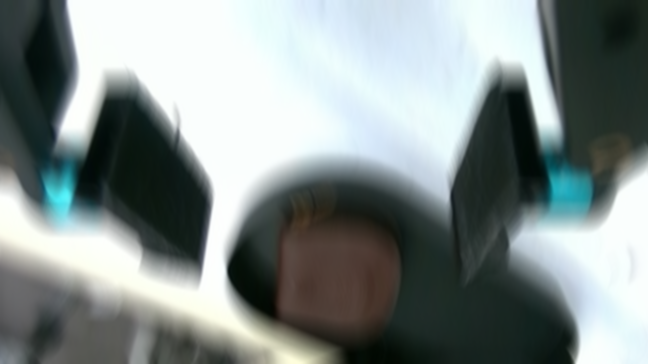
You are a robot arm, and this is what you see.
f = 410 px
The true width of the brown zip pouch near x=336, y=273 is 8.2 cm.
